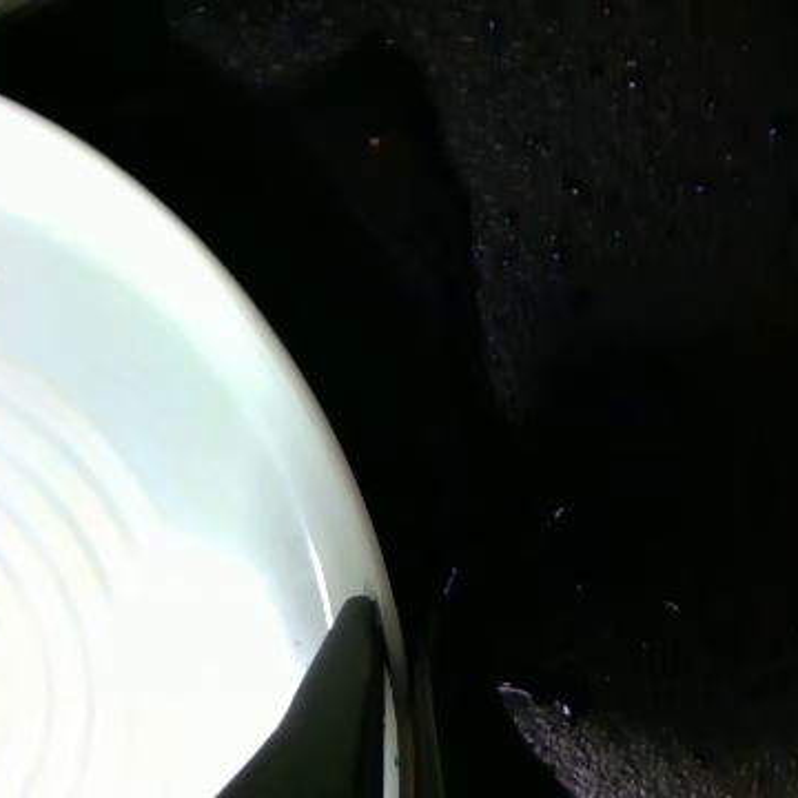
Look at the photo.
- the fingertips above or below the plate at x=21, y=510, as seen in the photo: below
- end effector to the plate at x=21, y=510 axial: 1.7 centimeters
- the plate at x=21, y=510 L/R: left
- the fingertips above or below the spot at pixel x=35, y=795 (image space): above
